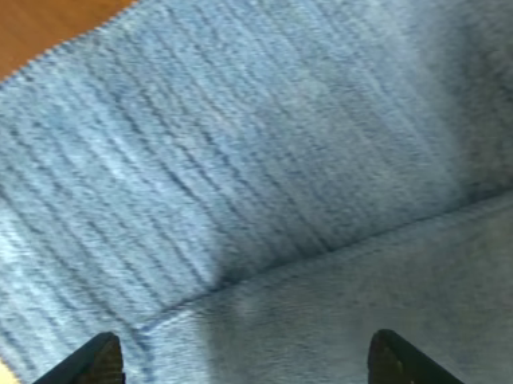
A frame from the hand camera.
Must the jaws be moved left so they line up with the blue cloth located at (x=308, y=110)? no
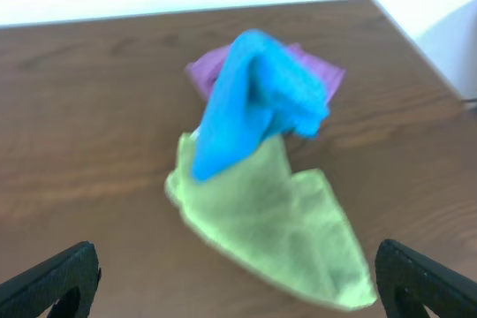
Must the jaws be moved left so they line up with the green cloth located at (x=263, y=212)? no
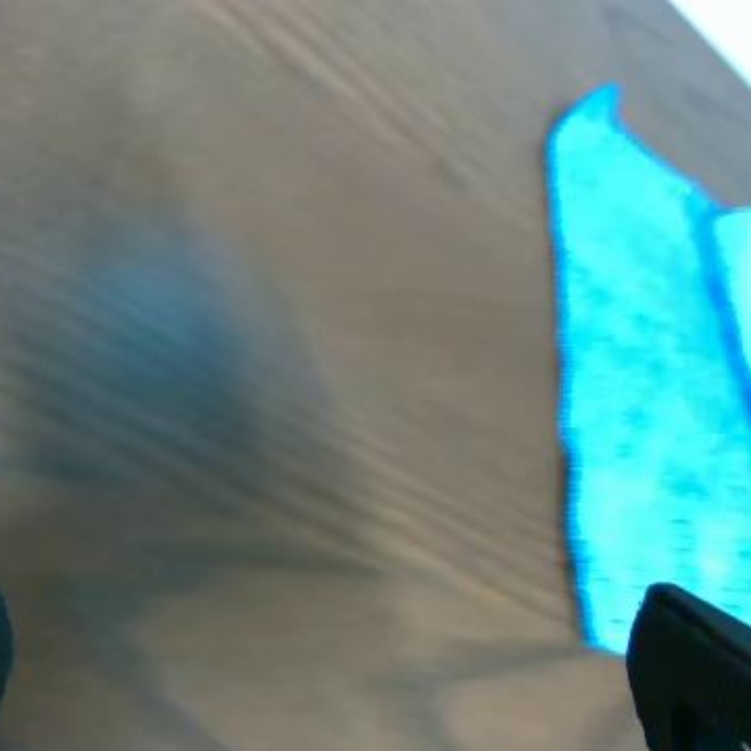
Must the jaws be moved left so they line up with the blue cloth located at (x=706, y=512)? no
